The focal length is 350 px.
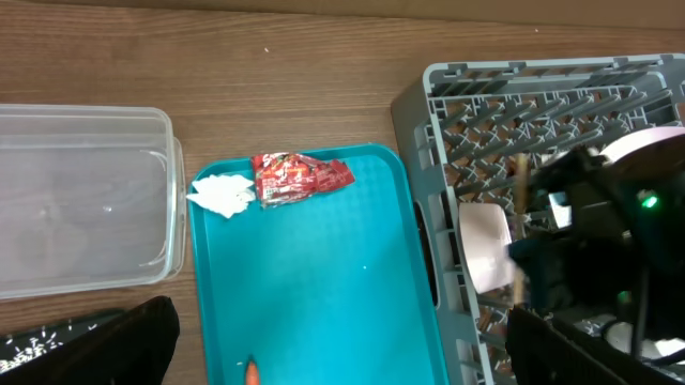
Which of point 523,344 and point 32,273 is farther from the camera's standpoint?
point 32,273

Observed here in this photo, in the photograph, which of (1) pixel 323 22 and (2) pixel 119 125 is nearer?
(2) pixel 119 125

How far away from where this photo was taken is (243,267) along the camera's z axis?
0.462 metres

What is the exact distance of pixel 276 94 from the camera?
1.692ft

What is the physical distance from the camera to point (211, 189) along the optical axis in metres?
0.447

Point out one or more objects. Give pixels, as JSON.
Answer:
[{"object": "clear tub", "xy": [85, 215]}]

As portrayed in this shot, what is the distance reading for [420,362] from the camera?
19.25 inches

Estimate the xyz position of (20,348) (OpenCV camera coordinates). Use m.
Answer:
(-0.372, 0.178, 0.397)

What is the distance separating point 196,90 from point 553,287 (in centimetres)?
48.6

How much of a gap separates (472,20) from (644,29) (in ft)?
1.317

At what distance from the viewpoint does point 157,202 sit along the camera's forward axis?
455 mm

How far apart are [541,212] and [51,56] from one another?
717 mm

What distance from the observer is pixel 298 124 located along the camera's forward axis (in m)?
0.515

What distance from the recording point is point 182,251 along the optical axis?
0.449 meters

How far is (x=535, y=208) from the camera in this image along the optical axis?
0.531 metres

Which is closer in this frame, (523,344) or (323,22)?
(523,344)

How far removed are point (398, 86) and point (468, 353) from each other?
1.327 ft

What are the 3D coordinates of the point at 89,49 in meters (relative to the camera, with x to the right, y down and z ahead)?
(-0.347, -0.197, 0.469)
